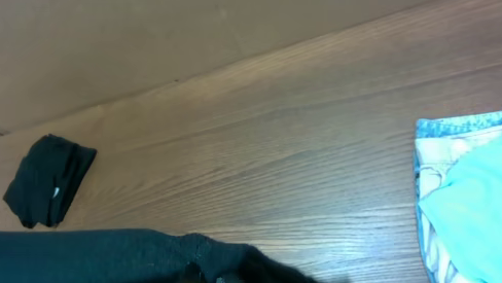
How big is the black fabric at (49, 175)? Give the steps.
Actual span ~ 23.1 cm
Opposite edges: (24, 225), (67, 140)
Span in the image = sqrt((67 - 24)**2 + (225 - 140)**2) = 95 px
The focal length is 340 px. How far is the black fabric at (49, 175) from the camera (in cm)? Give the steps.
Distance from the camera = focal length * actual span / span in the image = 340 * 23.1 / 95 = 82.7 cm
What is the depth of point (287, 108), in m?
0.66
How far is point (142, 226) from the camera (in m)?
0.69
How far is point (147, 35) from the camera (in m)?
0.70
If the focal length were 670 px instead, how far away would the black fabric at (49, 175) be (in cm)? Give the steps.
Distance from the camera = focal length * actual span / span in the image = 670 * 23.1 / 95 = 162.9 cm
